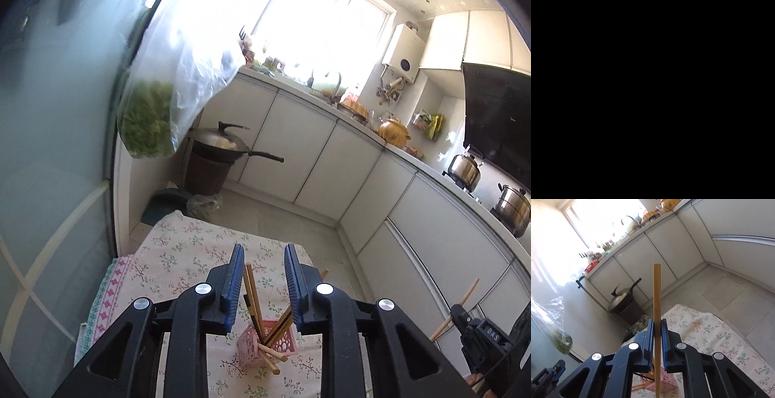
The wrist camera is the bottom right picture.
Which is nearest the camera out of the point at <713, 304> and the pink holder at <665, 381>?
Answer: The pink holder at <665, 381>
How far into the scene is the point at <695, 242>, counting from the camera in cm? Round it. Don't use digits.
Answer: One hundred seventeen centimetres
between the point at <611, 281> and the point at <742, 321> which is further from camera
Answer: The point at <611, 281>
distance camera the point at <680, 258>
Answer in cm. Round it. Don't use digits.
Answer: One hundred twenty-five centimetres
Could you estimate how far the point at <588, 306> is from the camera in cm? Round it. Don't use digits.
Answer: Ninety-nine centimetres
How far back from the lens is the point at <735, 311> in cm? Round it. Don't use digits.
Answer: Sixty-six centimetres
